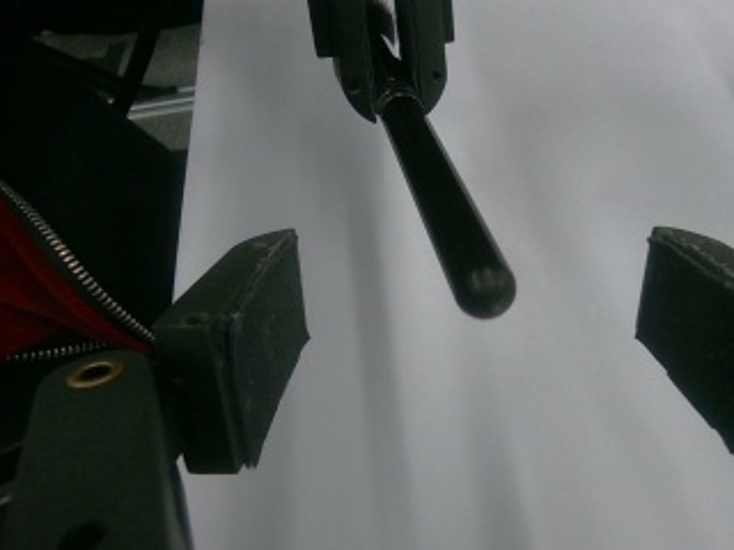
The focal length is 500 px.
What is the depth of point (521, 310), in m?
0.201
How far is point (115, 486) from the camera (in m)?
0.051
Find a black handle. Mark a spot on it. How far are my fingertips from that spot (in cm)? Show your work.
Where the fingertips would meet: pixel (476, 303), depth ≈ 11.2 cm
Black handle: pixel (480, 278), depth ≈ 9.0 cm
Ahead = object depth − fingertip depth = 9.0 − 11.2 = -2.2 cm
Right of the fingertips ≈ -0.1 cm
Down from the fingertips ≈ -0.6 cm
Straight-line distance = √(ahead² + right² + down²) = √((-2.2)² + (-0.1)² + (-0.6)²) = 2.3 cm
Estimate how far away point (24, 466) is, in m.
0.054
